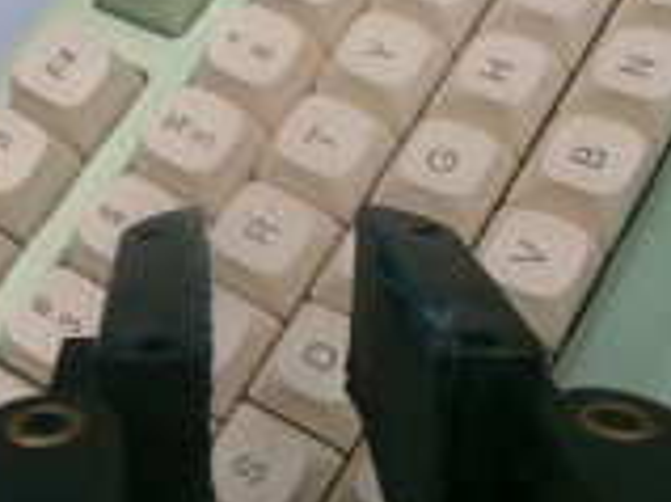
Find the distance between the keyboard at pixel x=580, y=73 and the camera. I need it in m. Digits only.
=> 0.156
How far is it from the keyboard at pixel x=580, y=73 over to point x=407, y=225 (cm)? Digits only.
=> 6.3
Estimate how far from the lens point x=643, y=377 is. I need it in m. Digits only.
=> 0.129
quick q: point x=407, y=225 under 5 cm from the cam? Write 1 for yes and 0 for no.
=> 0
